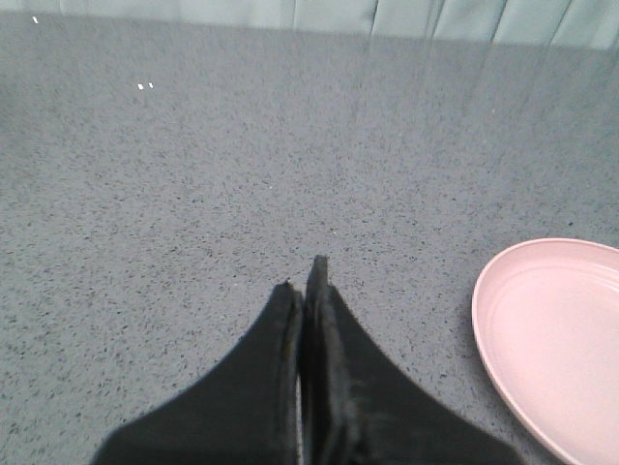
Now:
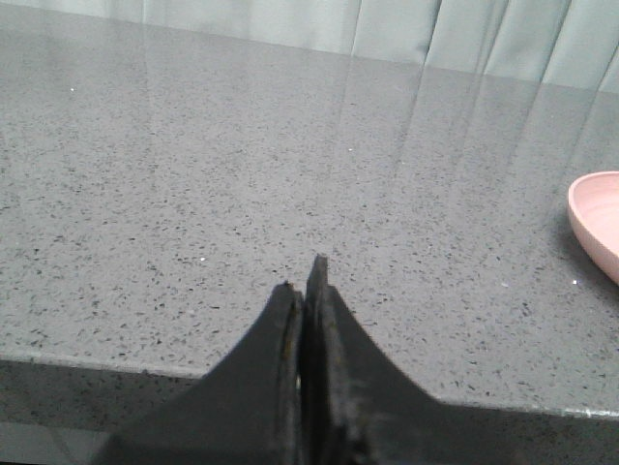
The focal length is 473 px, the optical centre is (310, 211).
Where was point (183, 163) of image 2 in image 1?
[119, 280]
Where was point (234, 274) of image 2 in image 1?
hidden
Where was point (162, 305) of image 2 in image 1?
out of view
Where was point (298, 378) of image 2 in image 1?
on the gripper
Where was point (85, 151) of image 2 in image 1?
[21, 283]
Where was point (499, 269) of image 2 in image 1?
hidden
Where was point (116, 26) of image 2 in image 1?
[33, 27]
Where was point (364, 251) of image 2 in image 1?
hidden
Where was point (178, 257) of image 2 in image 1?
hidden
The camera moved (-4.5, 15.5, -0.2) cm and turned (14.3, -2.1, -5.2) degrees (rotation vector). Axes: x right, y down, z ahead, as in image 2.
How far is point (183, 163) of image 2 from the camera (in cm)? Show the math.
Same point in image 1: (119, 280)
Lens distortion: small
Without the rotation = (119, 280) rotated by (-14.3, 2.1, 5.2) degrees = (116, 387)
Disparity in y = 387 − 163 = 224 px
Pixels from centre = 387 − 211 = 176 px
Depth = (focal length × move down − pixels from centre × move ahead) ÷ disparity = (473 × 15.5 − 176 × (-0.2)) ÷ 224 = (7331.5 − (-35.2)) ÷ 224 = 7366.7 ÷ 224 = 32.9 cm
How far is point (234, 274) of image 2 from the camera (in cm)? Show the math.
Same point in image 1: hidden, so can't triangulate
Depth by eye ≈ 23.1 cm
